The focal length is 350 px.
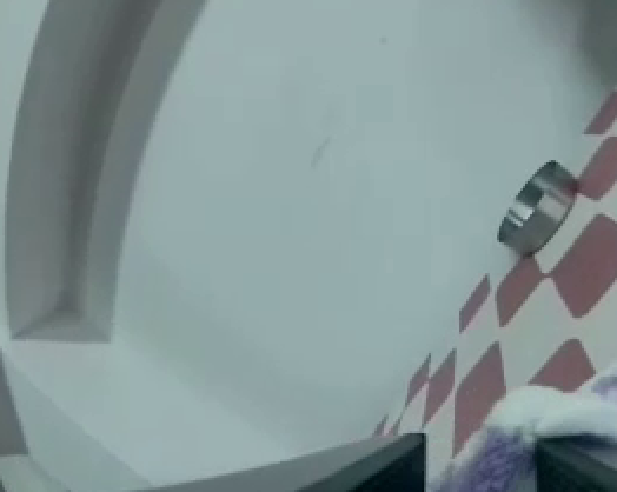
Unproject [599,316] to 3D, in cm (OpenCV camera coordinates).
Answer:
(14.7, 3.8, 13.9)

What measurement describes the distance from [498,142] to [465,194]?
81mm

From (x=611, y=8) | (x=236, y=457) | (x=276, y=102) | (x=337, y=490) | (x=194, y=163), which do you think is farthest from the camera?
(x=236, y=457)

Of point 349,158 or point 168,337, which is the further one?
point 168,337

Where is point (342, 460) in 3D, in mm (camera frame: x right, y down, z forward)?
(5, 55, 86)

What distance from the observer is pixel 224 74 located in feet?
1.753

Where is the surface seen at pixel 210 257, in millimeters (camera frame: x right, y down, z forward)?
(-160, 18, 623)

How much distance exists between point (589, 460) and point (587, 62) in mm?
470

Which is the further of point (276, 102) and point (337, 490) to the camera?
point (276, 102)

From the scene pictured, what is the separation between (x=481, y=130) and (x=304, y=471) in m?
0.435

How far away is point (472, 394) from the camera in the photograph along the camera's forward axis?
0.254 metres

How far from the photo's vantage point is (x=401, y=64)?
425mm

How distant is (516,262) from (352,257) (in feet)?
0.819

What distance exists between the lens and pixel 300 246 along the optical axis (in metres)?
0.549

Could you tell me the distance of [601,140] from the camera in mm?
251

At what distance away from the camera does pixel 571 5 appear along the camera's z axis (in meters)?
0.310

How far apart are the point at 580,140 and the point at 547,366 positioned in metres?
0.297

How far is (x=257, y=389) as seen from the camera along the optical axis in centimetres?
66.6

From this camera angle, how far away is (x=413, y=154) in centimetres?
44.6

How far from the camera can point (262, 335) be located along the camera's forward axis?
0.623 m

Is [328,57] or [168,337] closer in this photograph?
[328,57]

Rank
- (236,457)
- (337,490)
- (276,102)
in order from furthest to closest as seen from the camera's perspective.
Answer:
(236,457), (276,102), (337,490)

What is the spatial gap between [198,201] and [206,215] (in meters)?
0.025
